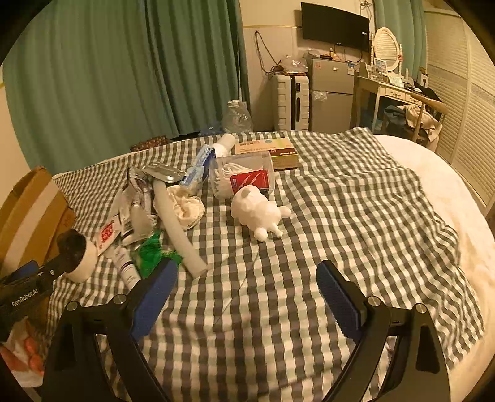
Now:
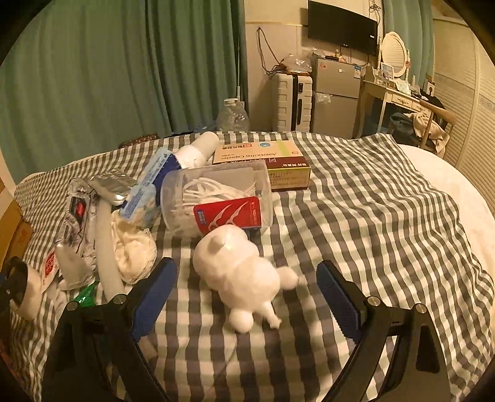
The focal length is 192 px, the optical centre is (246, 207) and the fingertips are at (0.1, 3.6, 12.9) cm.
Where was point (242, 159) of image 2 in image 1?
[253, 151]
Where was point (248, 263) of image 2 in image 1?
[262, 203]
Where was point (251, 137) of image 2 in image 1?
[257, 136]
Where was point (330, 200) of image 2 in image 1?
[312, 175]
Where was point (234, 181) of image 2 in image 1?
[250, 164]
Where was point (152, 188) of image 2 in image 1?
[202, 168]
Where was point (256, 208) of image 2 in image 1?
[265, 176]
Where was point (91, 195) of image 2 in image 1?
[146, 178]
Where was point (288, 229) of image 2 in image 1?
[285, 192]
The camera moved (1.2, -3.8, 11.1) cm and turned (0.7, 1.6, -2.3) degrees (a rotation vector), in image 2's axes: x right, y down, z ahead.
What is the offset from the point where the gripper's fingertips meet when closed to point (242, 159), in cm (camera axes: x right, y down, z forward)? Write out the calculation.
In image 1: (253, 151)
Lens distortion: small
Corrected for the turn = (253, 151) rotated by (-0.7, -1.6, 2.3) degrees = (250, 154)
Parallax in x = 250 - 242 = 8 px, too small to triangulate
Estimated depth: about 20.3 cm
Right of the camera = (x - centre x) * depth / focal length = (242 - 246) * 20.3 / 192 = -0.4 cm
Down from the camera = (y - centre y) * depth / focal length = (159 - 207) * 20.3 / 192 = -5.1 cm
From the fingertips = (right, down, depth) - fingertips = (-0.4, -5.1, 20.3) - (0.1, 3.6, 12.9) = (-0.5, -8.7, 7.4) cm
Is that point where the fingertips would close? no
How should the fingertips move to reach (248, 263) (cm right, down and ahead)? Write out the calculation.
In image 1: (262, 203)
Lens distortion: small
Corrected for the turn = (262, 203) rotated by (-0.7, -1.6, 2.3) degrees = (257, 206)
Parallax in y = 206 - 263 = -57 px
Pixels from centre = 206 - 207 = -1 px
Depth = (focal length * move down - pixels from centre * move ahead) / parallax = (192 * (-3.8) - (-1) * 11.1) / (-57) = (-729.6 - (-11.1)) / (-57) = -718.5 / (-57) = 12.6 cm
Right of the camera = (x - centre x) * depth / focal length = (248 - 246) * 12.6 / 192 = 0.1 cm
Down from the camera = (y - centre y) * depth / focal length = (263 - 207) * 12.6 / 192 = 3.7 cm
From the fingertips = (right, down, depth) - fingertips = (0.1, 3.7, 12.6) - (0.1, 3.6, 12.9) = (0.0, 0.1, -0.3) cm
Is that point where the fingertips would close? yes
